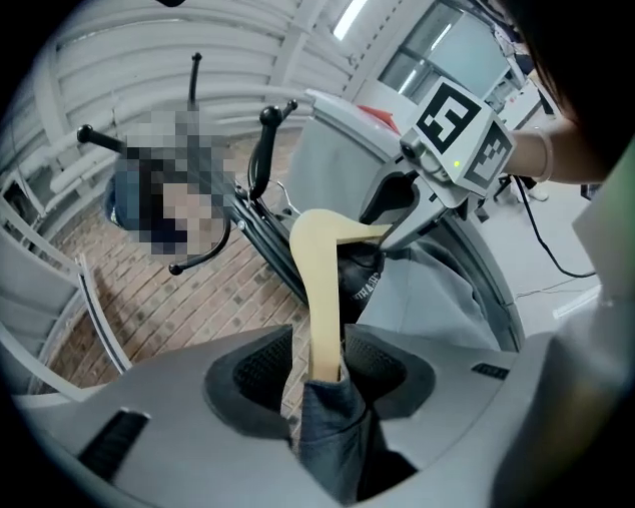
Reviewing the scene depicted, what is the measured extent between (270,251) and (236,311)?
1.638 ft

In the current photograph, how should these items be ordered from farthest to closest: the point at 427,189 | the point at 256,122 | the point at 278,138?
the point at 278,138 → the point at 256,122 → the point at 427,189

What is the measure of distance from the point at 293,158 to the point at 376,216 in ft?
1.125

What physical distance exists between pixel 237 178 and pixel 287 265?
961 mm

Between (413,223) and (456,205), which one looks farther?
(413,223)

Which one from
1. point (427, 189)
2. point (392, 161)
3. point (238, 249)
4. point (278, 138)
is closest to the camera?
point (427, 189)

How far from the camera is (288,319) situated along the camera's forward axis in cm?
60.5

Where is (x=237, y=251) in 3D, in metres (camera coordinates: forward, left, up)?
(0.649, 0.366, 0.009)

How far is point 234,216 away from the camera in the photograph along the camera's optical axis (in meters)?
0.177

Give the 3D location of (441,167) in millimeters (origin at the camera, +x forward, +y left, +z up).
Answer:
(104, -114, 79)

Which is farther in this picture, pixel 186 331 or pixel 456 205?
pixel 186 331

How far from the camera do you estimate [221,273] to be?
580 mm

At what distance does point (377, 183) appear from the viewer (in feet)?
0.621

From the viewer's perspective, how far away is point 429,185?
4.98 inches

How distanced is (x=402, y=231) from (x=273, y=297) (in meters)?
0.591

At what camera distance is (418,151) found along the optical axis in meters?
0.117

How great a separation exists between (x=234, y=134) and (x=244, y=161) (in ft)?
1.645

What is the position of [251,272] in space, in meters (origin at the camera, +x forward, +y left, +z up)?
(0.636, 0.290, -0.080)

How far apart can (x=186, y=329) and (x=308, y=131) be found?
2.512ft

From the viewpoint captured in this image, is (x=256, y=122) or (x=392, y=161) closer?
(x=392, y=161)

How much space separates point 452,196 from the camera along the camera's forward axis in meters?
0.107

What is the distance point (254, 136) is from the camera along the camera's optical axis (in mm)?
1168

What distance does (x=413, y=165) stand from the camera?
0.141 metres
